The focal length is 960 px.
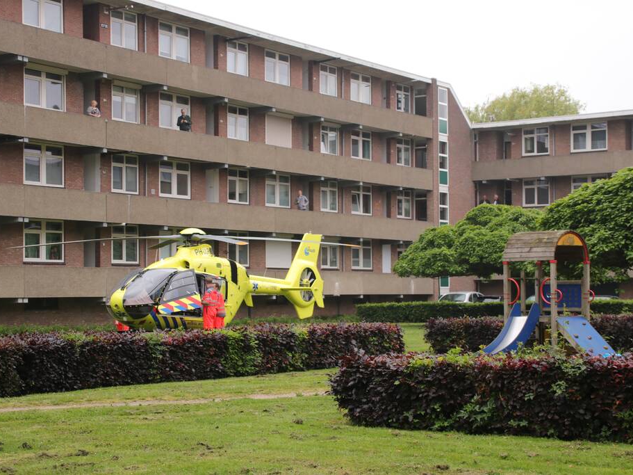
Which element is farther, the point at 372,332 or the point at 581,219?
the point at 581,219

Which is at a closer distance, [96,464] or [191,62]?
[96,464]

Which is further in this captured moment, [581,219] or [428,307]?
[428,307]

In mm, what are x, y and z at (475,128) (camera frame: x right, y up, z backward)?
(10289, 7056, -62008)

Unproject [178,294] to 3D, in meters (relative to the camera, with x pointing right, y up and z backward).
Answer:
(-3.63, -1.50, -25.04)

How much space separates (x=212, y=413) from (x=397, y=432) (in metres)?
3.57

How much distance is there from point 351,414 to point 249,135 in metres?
34.2

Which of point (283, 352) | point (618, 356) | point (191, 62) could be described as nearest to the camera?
point (618, 356)

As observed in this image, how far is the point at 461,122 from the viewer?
60397 mm

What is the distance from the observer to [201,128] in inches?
1749

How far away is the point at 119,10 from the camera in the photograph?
1613 inches

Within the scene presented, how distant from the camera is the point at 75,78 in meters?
39.2

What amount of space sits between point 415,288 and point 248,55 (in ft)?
56.7

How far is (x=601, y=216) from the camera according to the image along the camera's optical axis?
34378 mm

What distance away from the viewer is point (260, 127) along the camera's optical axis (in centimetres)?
4734

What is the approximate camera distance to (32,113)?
119ft

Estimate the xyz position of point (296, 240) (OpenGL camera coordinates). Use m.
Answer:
(-0.98, -0.14, -46.49)

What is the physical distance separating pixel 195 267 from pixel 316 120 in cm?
2429

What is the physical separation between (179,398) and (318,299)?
53.8 feet

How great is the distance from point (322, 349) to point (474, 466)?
44.0 feet

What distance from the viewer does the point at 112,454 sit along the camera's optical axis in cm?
1129

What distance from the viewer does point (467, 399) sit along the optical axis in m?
12.9

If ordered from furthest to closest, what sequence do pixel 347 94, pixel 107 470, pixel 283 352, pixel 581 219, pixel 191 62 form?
pixel 347 94
pixel 191 62
pixel 581 219
pixel 283 352
pixel 107 470
